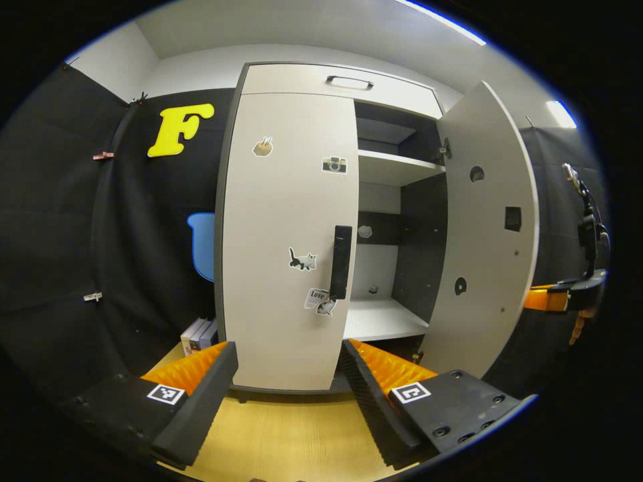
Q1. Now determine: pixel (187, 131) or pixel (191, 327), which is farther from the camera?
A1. pixel (187, 131)

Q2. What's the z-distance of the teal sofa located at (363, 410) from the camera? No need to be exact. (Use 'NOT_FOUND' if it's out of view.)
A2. NOT_FOUND

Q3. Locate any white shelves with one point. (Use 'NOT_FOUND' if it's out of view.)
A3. (389, 167)

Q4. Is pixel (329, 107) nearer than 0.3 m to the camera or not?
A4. nope

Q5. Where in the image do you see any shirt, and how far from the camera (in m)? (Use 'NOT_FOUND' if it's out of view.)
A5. NOT_FOUND

